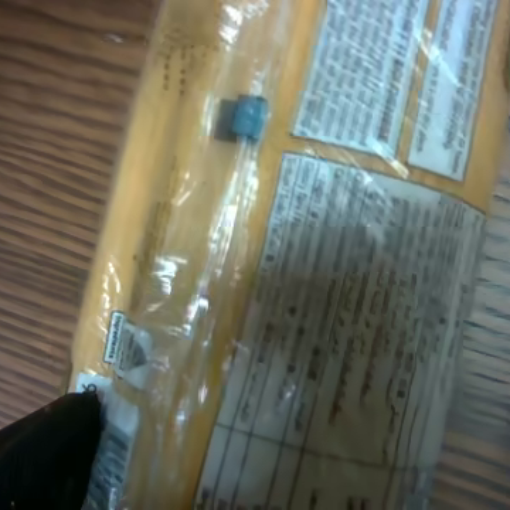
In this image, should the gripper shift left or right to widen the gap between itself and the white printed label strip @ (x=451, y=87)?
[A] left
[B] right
[A] left
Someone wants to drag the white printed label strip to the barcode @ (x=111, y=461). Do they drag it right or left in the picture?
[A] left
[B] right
[A] left
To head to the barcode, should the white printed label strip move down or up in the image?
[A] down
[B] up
[A] down
